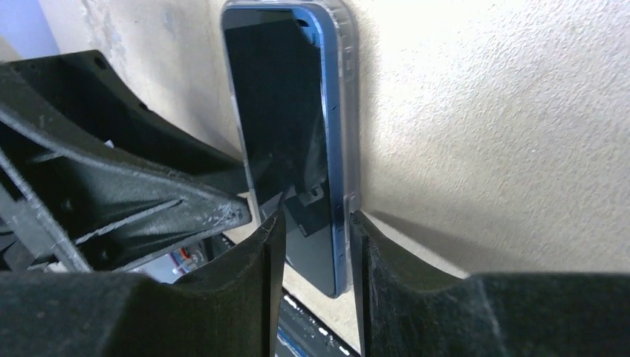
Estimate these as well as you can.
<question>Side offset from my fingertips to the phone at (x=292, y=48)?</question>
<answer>left 0.4 inches</answer>
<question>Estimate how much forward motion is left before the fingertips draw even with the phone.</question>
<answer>roughly 1.3 inches</answer>
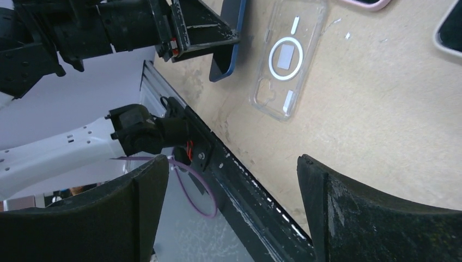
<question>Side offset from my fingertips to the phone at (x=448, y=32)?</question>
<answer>right 6.5 inches</answer>
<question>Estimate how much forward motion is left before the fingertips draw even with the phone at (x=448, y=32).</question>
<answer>roughly 3.7 inches</answer>
